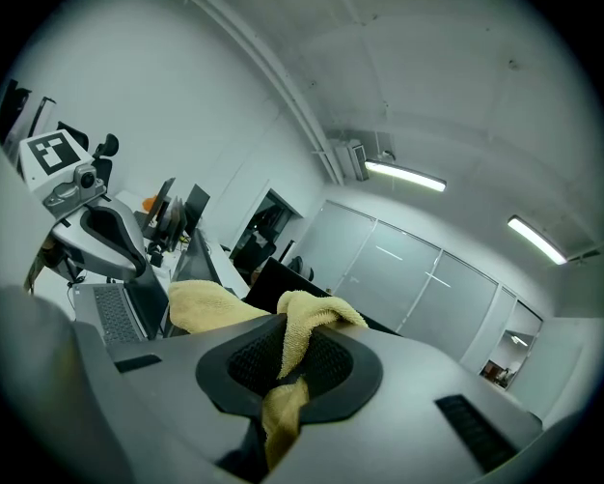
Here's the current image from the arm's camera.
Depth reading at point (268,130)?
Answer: 1.81 m
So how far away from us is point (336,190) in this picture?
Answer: 3.07 m
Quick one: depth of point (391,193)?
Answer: 2.46 m
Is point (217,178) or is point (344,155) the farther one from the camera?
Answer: Point (344,155)
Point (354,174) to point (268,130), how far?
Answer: 1.87 m
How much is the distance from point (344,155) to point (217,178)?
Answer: 2.17 m
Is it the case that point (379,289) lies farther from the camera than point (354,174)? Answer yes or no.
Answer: No
